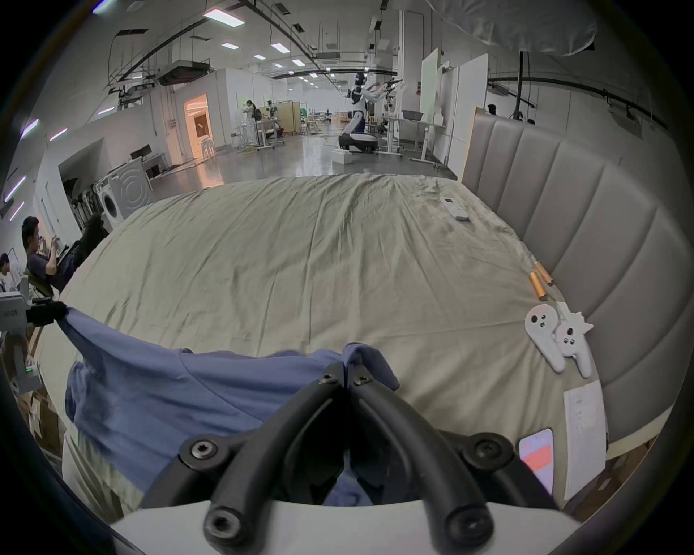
What's the camera depth reading for the point at [347, 132]? Round it. Answer in a sentence.
It's roughly 309 cm from the lens.
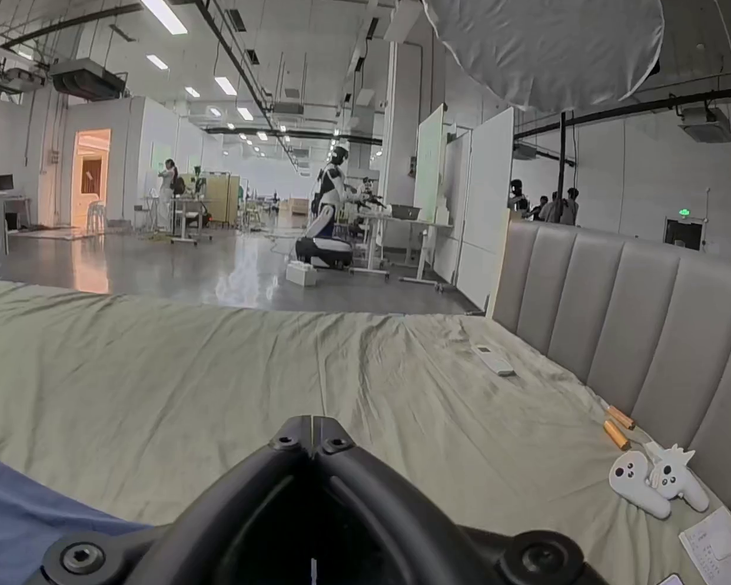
What's the camera depth reading for the point at [322, 60]? Round it. Answer in a sentence.
It's roughly 628 cm from the lens.
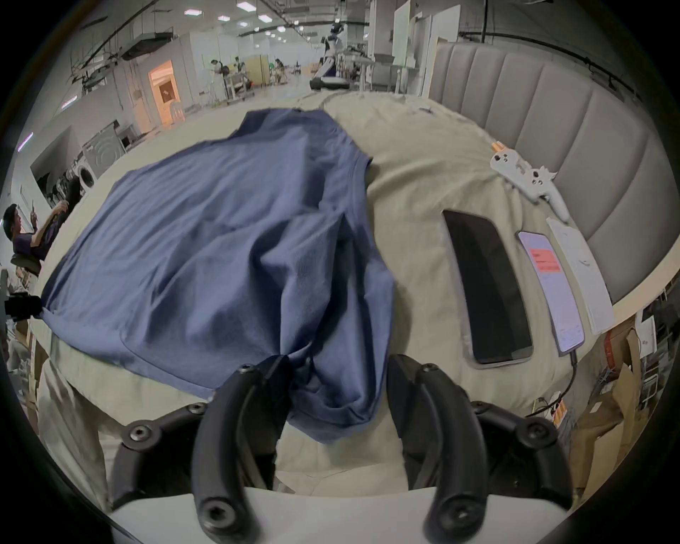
What's the camera depth reading for the point at [330, 165]? Round it. Answer in a sentence.
It's roughly 24 cm from the lens.
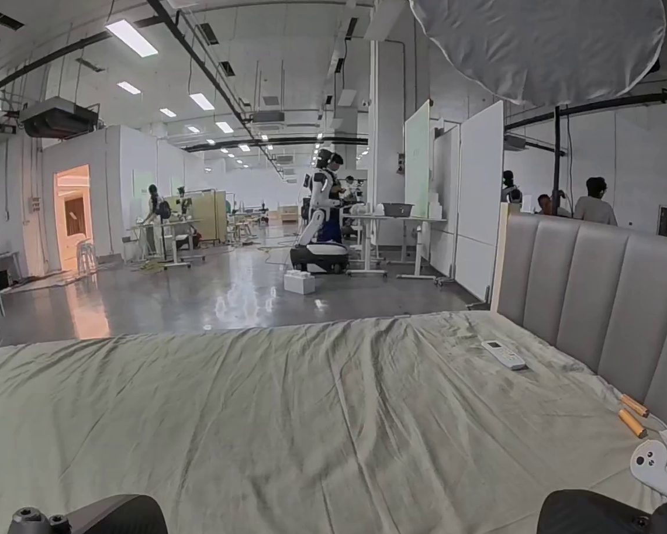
What's the camera depth reading for the point at [235, 144]? Round it. Answer in a sentence.
It's roughly 703 cm from the lens.
